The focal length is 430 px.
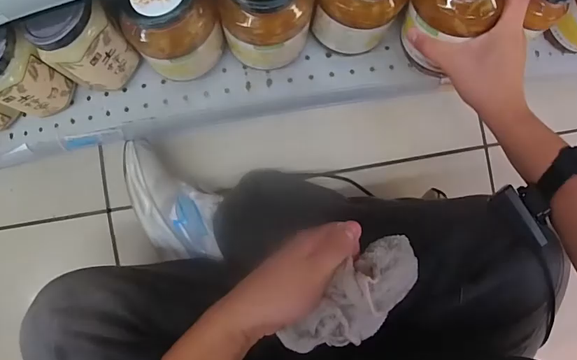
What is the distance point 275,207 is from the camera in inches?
21.32

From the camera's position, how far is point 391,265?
35.1 centimetres

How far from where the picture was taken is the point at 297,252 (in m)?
0.351

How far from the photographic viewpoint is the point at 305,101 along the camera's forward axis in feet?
1.700

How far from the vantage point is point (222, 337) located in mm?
340

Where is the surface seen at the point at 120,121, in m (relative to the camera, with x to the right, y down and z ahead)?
(-0.207, -0.071, 0.497)

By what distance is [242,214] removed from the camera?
1.807 ft

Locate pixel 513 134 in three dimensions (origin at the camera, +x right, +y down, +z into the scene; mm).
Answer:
(217, -43, 376)

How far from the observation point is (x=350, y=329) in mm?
341

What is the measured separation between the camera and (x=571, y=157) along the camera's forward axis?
331mm

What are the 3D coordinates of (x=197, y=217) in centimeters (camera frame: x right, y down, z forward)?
(-11.7, 4.9, 54.7)

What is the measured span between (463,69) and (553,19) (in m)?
0.153

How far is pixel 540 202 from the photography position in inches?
13.76

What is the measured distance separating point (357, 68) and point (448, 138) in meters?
0.261

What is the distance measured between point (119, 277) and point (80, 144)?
0.601ft
